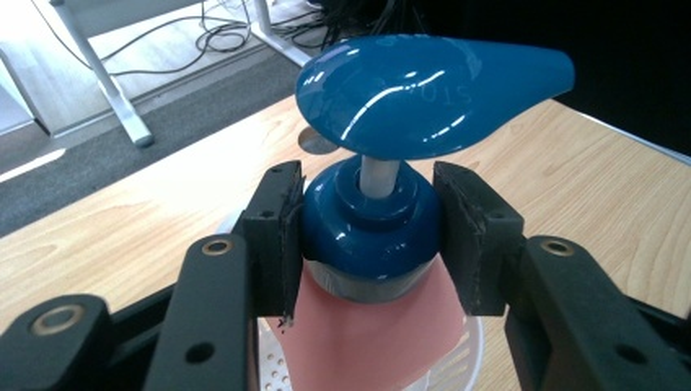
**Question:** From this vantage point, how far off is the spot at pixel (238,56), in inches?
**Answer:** 65.4

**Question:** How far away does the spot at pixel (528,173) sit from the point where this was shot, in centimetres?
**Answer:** 34.5

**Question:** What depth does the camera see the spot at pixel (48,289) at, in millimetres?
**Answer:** 279

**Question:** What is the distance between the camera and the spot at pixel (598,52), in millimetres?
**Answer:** 876

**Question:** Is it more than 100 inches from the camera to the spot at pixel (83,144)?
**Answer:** nope

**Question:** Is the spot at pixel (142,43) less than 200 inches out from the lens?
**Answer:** yep

